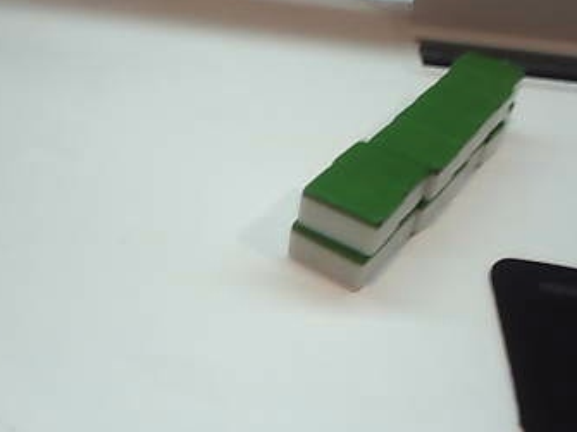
Depth reading at pixel <154, 250>?
[A] 74.5 cm
[B] 21.4 cm
[C] 40.0 cm
Answer: C
Camera-to-pixel <117, 377> range?
[A] 32.9 cm
[B] 57.3 cm
Answer: A
Is pixel <226, 336> out past 30 cm from the camera?
[A] No
[B] Yes
Answer: B
Could you estimate how much farther pixel <76, 88> is from the camera than pixel <81, 343>?
[A] 31.7 cm
[B] 6.0 cm
[C] 18.2 cm
[D] 10.5 cm
Answer: C
what is distance of pixel <97, 246> to the camera
[A] 100.9 cm
[B] 24.8 cm
[C] 63.2 cm
[D] 39.6 cm
Answer: D
